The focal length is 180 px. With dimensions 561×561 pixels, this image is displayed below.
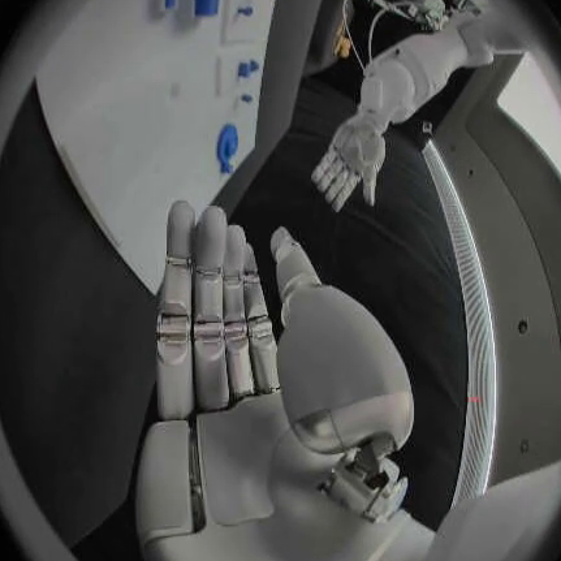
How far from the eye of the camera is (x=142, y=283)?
0.722 ft

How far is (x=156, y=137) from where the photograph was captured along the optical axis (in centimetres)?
14.6

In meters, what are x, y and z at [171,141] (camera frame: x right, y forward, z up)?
(-0.141, 0.173, 0.144)

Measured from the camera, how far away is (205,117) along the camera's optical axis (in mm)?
214

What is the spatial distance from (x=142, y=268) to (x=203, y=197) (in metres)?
0.169

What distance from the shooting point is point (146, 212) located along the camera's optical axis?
181 mm

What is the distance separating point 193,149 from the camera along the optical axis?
0.224m

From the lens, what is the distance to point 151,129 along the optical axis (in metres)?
0.133

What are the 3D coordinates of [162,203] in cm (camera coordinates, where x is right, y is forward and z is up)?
(-16.8, 20.6, 8.8)

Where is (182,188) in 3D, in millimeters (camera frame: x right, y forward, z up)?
(-156, 241, 120)

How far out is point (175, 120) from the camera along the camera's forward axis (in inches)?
6.39

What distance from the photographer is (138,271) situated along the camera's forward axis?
0.198m

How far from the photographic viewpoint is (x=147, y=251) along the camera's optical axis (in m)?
0.208
